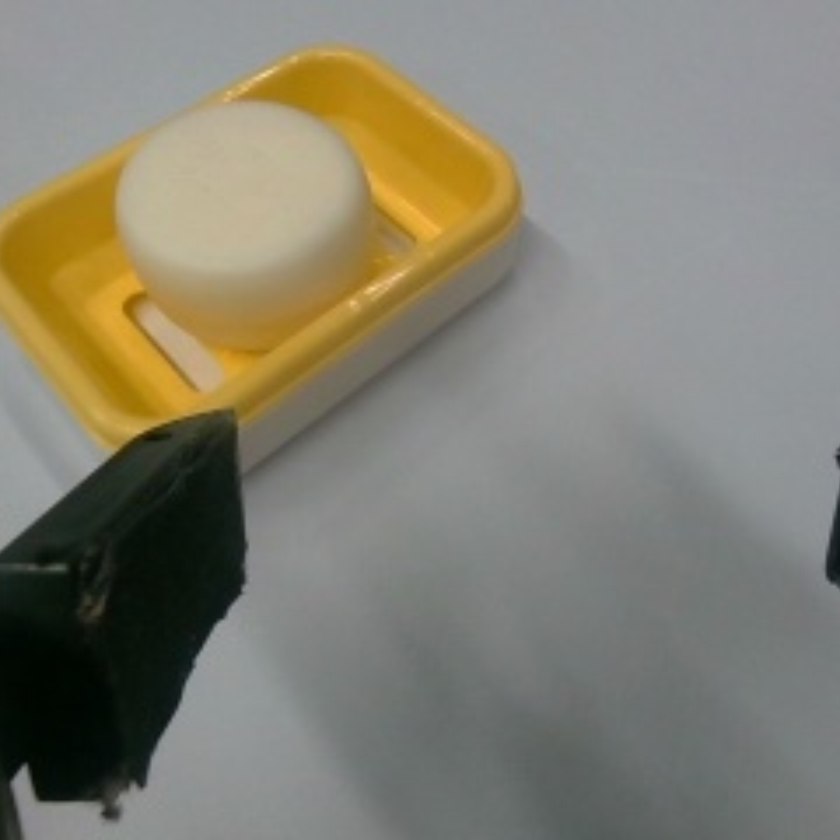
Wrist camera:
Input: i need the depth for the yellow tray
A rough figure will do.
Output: 8 inches.
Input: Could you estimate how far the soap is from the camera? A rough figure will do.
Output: 7 inches.
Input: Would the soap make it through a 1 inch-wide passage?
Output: No.
